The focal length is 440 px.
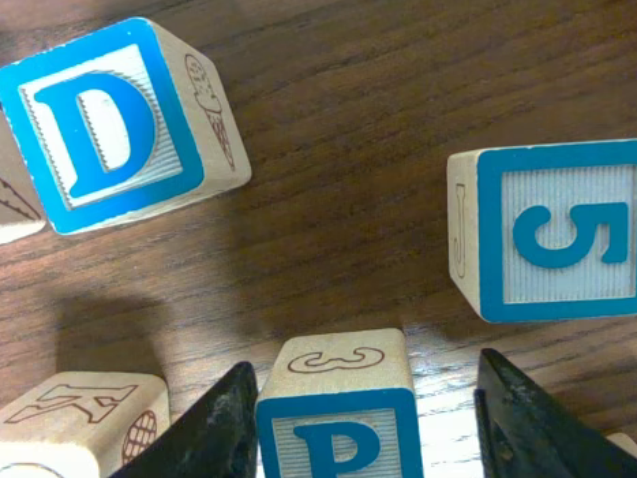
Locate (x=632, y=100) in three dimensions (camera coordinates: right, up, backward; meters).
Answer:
(0.071, 0.031, -0.093)

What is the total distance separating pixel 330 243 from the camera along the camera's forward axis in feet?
0.350

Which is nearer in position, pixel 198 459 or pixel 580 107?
pixel 198 459

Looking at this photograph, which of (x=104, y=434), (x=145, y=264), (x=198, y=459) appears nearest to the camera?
(x=198, y=459)

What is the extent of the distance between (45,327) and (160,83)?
7.8cm

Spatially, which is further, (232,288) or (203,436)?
(232,288)

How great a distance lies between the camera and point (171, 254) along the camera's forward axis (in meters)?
0.112

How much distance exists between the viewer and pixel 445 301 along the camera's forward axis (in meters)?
0.105

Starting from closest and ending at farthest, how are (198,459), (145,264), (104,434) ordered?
(198,459)
(104,434)
(145,264)

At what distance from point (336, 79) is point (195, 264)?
56mm

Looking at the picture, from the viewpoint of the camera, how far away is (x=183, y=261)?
11.2cm

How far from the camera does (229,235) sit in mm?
110

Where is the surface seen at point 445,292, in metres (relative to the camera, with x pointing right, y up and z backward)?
(0.031, -0.013, -0.105)

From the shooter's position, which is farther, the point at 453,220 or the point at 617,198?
the point at 453,220

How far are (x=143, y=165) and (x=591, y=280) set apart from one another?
3.11 inches

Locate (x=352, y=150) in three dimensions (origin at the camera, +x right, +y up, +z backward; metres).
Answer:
(0.008, 0.021, -0.103)

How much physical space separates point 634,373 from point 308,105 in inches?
4.02

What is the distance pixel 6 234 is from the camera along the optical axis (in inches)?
4.17

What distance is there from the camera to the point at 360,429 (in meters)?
0.080

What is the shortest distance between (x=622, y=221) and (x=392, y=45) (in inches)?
2.39

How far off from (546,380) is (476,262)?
5.2cm

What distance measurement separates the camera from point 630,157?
0.067m

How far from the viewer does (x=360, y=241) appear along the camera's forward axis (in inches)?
4.16
